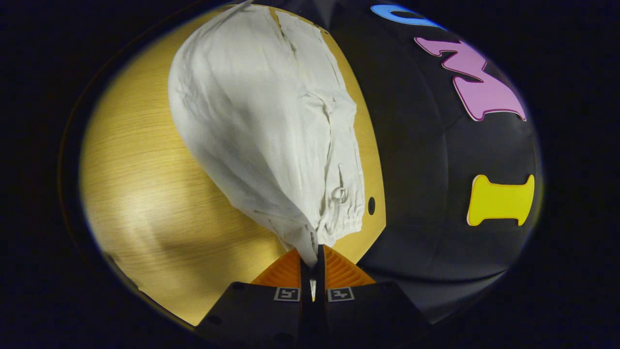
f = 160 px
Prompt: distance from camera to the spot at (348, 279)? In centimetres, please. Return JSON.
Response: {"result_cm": 7.5}

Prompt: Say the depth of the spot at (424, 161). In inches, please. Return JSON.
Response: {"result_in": 14.9}

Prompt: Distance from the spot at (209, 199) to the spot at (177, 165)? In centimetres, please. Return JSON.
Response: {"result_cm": 5.1}

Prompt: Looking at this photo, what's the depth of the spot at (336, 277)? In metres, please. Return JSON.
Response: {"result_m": 0.079}

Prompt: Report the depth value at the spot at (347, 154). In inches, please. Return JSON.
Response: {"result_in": 12.4}

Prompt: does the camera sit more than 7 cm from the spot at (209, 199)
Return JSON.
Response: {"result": true}

